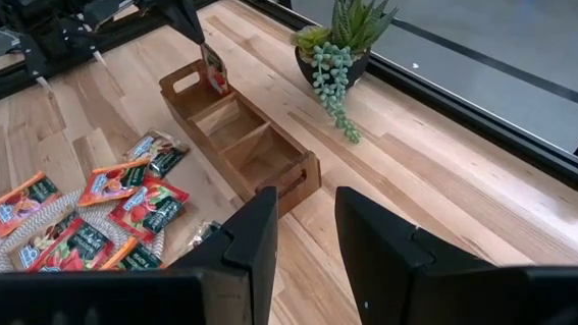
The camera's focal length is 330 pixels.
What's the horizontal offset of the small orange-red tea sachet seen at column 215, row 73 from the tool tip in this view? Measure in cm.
left by 9.8
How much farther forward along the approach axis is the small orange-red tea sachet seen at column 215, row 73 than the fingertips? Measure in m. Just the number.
0.350
